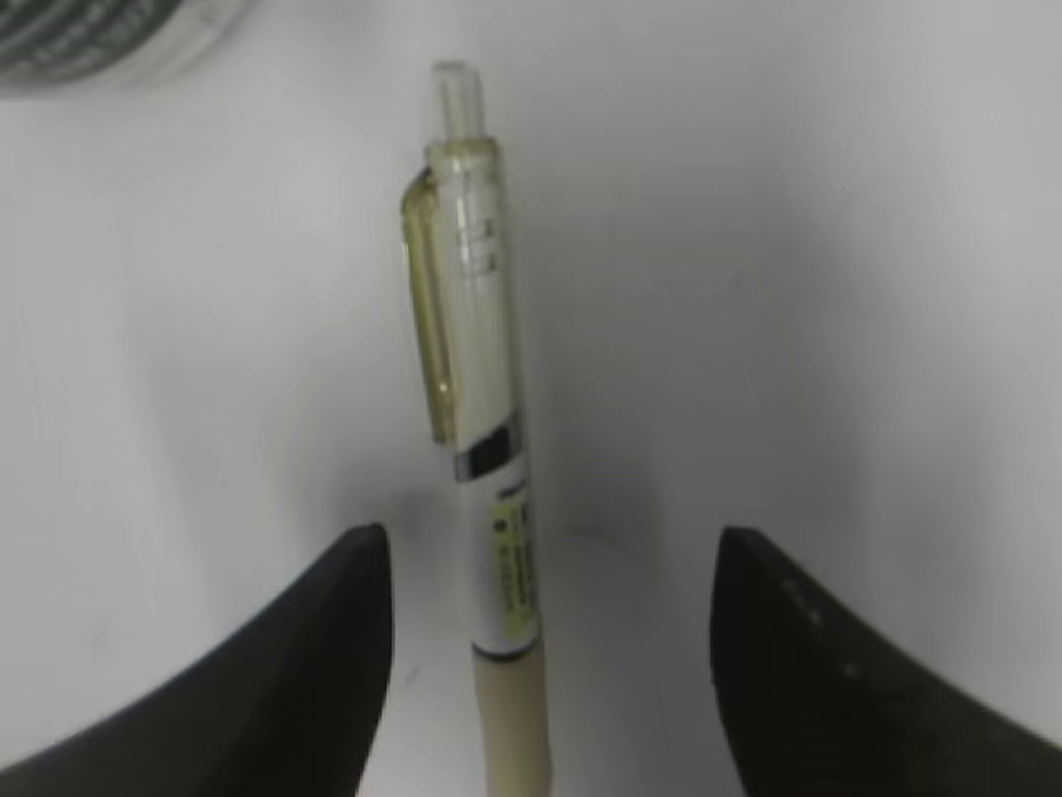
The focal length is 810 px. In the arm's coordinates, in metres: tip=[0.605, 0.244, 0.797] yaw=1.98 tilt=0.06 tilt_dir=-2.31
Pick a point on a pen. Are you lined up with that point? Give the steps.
Pen: at (483, 432)
Going straight down, the gripper lands at: (548, 519)
Gap right in the picture ≈ -0.011 m
Gap up in the picture ≈ 0.018 m
Picture right, in the arm's axes = (cos(yaw), sin(yaw)) = (cos(1.98), sin(1.98)) = (-0.398, 0.917)
Picture up, in the arm's axes = (-sin(yaw), cos(yaw)) = (-0.917, -0.398)
Move = gap right × picture right + gap up × picture up = -0.011 × (-0.398, 0.917) + 0.018 × (-0.917, -0.398) = (-0.012, -0.017) m
New position = tip + move = (0.605, 0.244) + (-0.012, -0.017) = (0.593, 0.227) m
Distance to move = √((-0.012)² + (-0.017)²) = 0.021 m
Lined up (within 0.02 m)? 0.021 ≥ 0.02, so no
